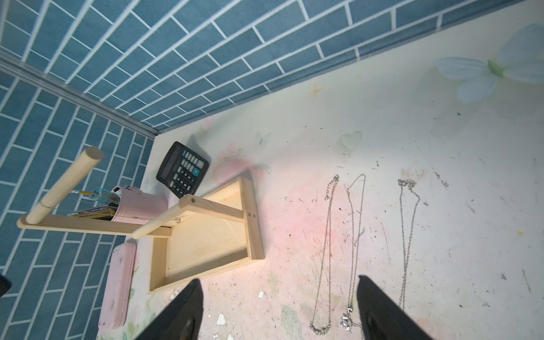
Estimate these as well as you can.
Which direction in the picture, right or left, would the dowel at (x=91, y=156) travel if it were pushed directly away from the gripper?
Answer: Left.
Judging by the camera image, is 'the gripper is not to the left of the dowel at (x=91, y=156)' true or false?
Answer: True.
